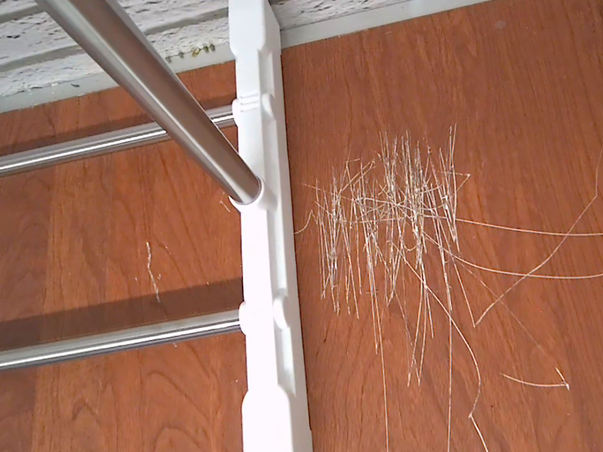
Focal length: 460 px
the spot at [318, 133]/the spot at [201, 47] closer to camera: spot at [318, 133]
the spot at [385, 374]-to-spot at [337, 58] depth gap (m): 0.101
measured depth of the spot at [485, 293] (m): 0.324
the spot at [1, 246] camera distance (m): 0.461
the spot at [485, 293] → the spot at [337, 58] length (m): 0.237
line length the spot at [201, 47] to the spot at [480, 218] (m): 0.313
